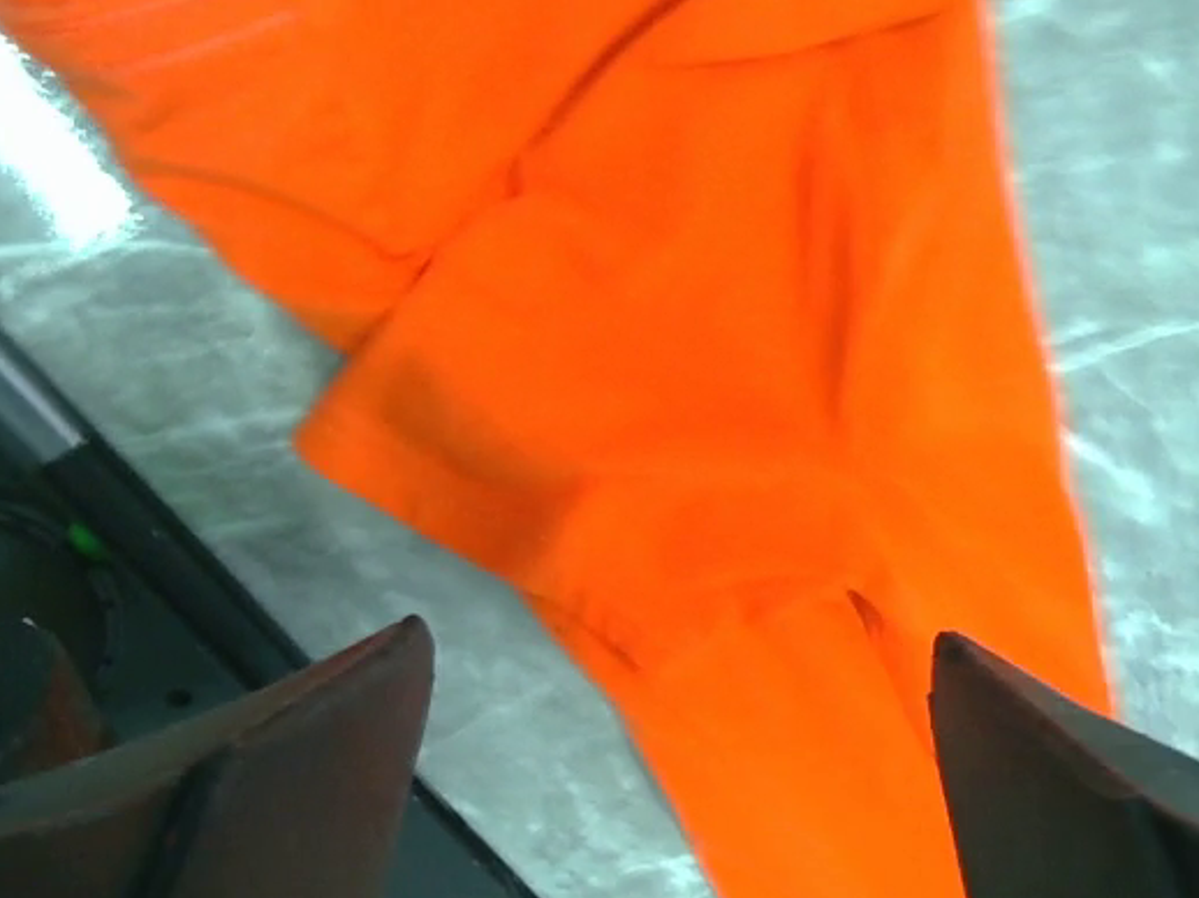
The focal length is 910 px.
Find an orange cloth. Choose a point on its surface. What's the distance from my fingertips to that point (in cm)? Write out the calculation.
Where the fingertips would meet: pixel (677, 648), depth ≈ 14.9 cm
Orange cloth: pixel (653, 255), depth ≈ 25.1 cm
Ahead = object depth - fingertip depth = 25.1 - 14.9 = 10.2 cm
Right of the fingertips ≈ -1.1 cm
Down from the fingertips ≈ -9.7 cm
Total distance = sqrt(ahead^2 + right^2 + down^2) = sqrt(10.2^2 + (-1.1)^2 + (-9.7)^2) = 14.1 cm
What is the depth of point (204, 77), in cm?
18.2
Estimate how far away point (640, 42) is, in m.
0.225
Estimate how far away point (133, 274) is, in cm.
21.3
